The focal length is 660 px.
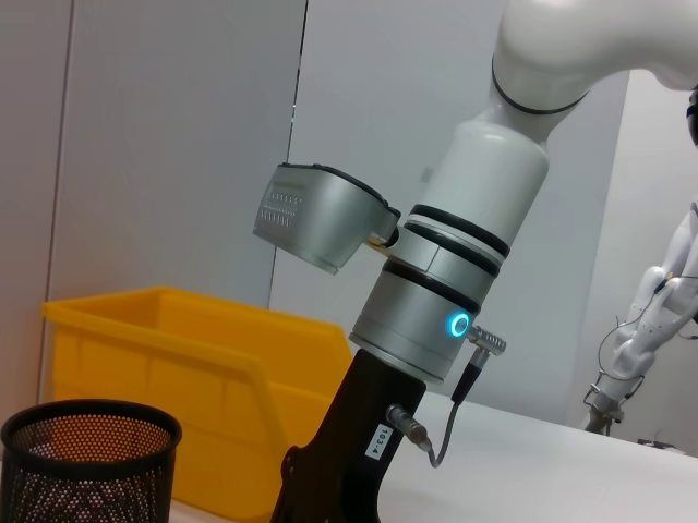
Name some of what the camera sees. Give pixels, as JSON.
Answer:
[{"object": "pen holder", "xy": [88, 459]}]

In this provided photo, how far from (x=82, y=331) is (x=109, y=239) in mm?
118

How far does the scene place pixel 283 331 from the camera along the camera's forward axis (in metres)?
0.56

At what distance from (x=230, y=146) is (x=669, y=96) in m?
1.89

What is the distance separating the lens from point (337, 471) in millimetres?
350

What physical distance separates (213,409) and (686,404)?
6.453 feet

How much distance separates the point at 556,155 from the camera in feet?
2.57

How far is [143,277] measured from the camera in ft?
2.08

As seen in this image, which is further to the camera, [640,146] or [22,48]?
[640,146]

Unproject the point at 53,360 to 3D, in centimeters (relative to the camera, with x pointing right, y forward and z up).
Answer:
(-21.6, 50.2, -7.2)

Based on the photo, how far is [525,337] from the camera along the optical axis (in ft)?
2.65

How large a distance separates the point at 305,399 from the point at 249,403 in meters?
0.13

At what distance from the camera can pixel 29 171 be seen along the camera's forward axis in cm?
48.8

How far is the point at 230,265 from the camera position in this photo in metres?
0.79

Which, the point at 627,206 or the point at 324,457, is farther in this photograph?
the point at 627,206

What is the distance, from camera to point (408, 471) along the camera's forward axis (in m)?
0.58

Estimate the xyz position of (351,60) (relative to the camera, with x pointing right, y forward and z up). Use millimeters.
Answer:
(12, 846, 259)

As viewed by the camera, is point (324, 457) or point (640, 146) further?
point (640, 146)
